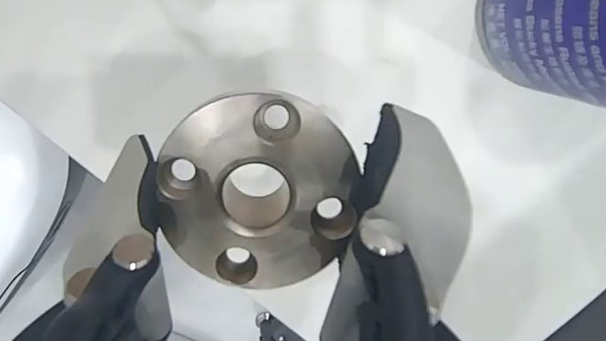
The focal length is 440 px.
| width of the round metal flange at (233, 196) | 4.9 centimeters |
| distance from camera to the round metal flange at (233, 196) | 11.6 centimeters |
